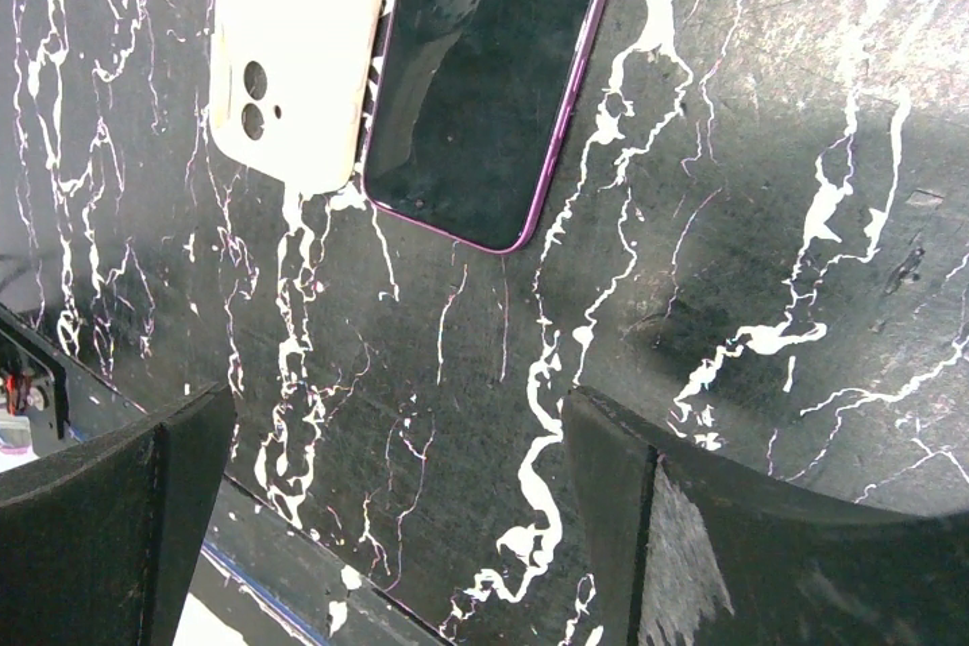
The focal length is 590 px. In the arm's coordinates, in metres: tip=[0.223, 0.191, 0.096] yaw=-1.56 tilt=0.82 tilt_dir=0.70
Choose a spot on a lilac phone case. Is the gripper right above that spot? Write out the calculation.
Lilac phone case: pixel (590, 28)
Where the gripper would land: (529, 323)
Offset right in the picture ≈ 0.018 m
Offset up in the picture ≈ 0.097 m
Picture right, in the arm's axes = (cos(yaw), sin(yaw)) = (cos(-1.56), sin(-1.56)) = (0.011, -1.000)
Picture up, in the arm's axes = (-sin(yaw), cos(yaw)) = (1.000, 0.011)
Move = offset right · picture right + offset up · picture up = 0.018 · (0.011, -1.000) + 0.097 · (1.000, 0.011) = (0.097, -0.017) m
Target = tip + move = (0.223, 0.191) + (0.097, -0.017) = (0.320, 0.174) m
Length of the move = √(0.097² + (-0.017)²) = 0.098 m
Lined up (within 0.02 m)? 0.098 ≥ 0.02, so no
